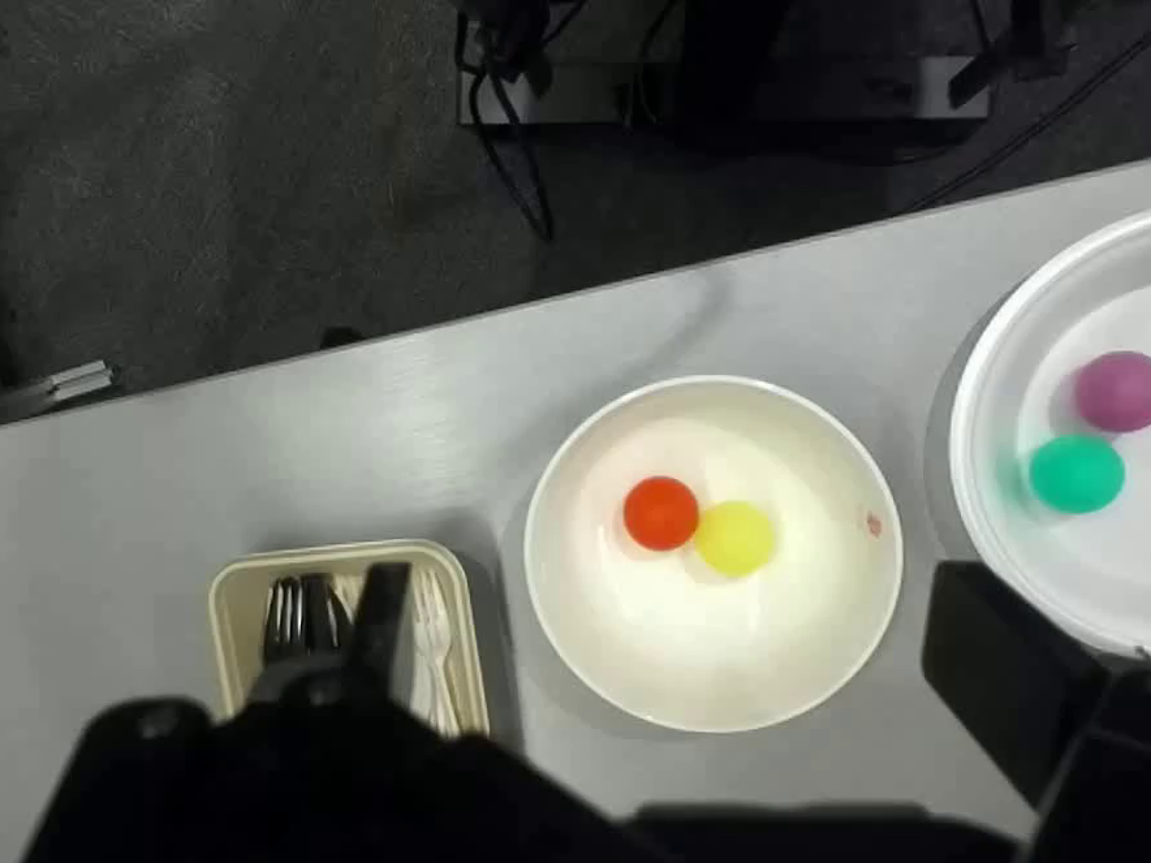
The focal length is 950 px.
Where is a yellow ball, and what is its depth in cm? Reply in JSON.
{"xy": [733, 542], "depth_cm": 49.2}
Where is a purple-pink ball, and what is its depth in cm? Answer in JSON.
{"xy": [1121, 392], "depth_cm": 45.6}
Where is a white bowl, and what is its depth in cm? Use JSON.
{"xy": [711, 652], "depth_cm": 51.7}
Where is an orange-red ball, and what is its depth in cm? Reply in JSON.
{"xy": [659, 509], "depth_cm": 49.6}
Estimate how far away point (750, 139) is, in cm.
124.3
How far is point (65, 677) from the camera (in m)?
0.63
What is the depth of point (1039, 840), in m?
0.08
